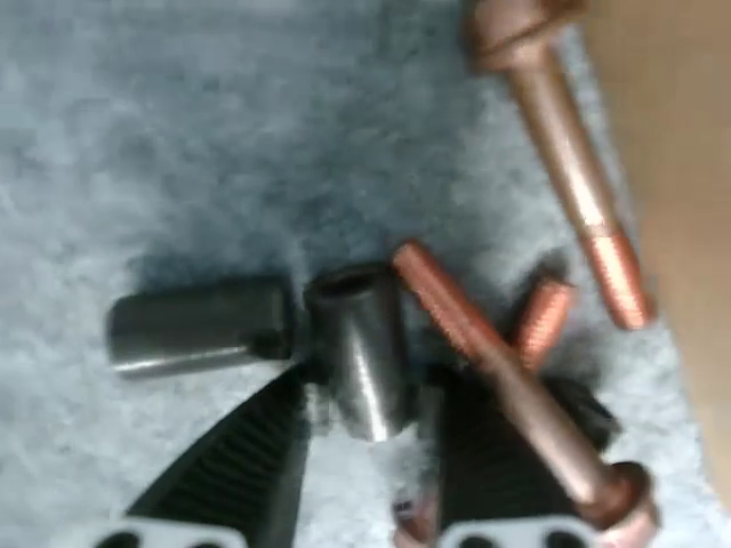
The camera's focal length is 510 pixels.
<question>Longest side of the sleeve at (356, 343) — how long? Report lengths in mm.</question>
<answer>roughly 35 mm</answer>
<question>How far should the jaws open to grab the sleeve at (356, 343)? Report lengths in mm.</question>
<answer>roughly 16 mm</answer>
